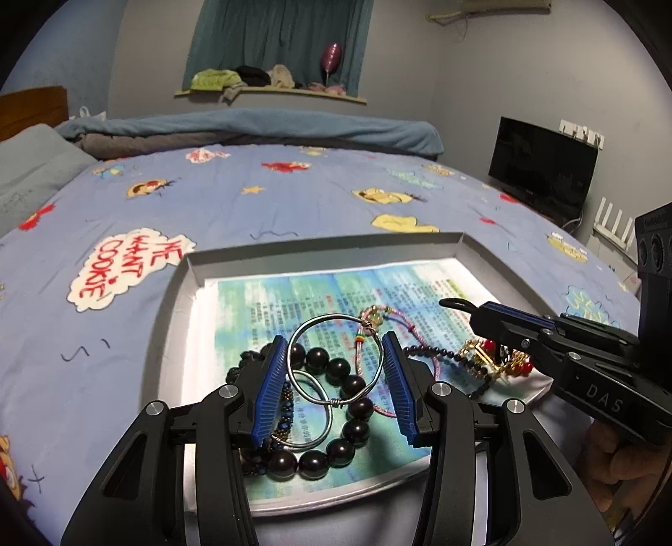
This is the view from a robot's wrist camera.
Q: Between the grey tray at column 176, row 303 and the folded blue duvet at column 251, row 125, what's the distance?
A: 940 mm
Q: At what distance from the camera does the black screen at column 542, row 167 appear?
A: 1021 mm
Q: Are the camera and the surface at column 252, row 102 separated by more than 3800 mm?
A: no
